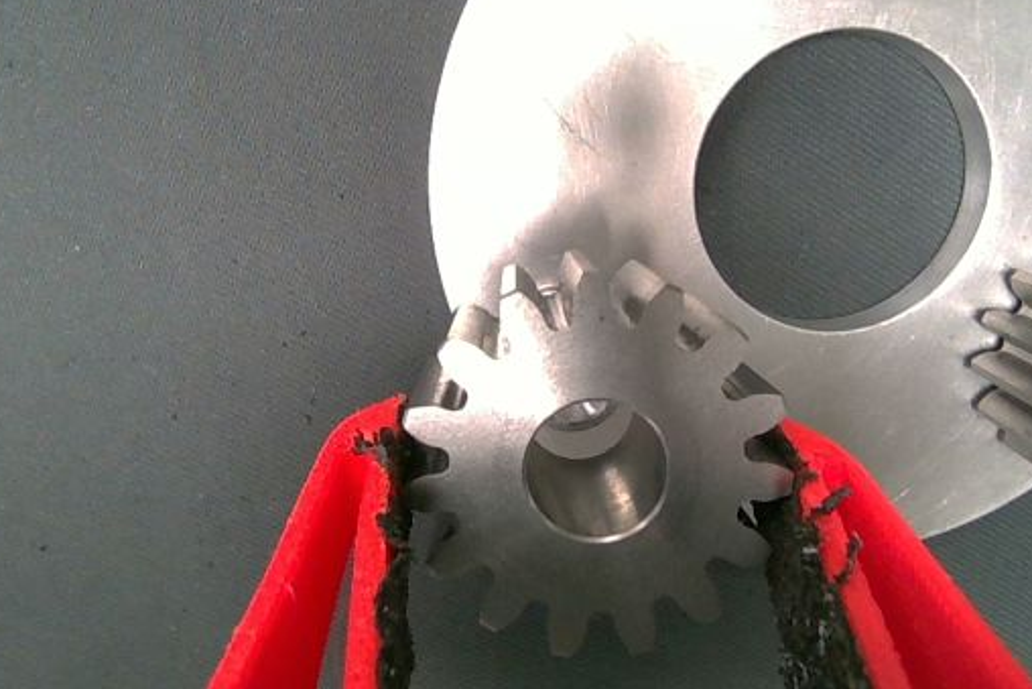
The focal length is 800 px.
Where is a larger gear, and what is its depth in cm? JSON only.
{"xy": [634, 379], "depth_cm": 8.2}
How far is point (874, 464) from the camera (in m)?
0.144
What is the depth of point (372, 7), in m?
0.132
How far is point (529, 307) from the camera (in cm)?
8.2
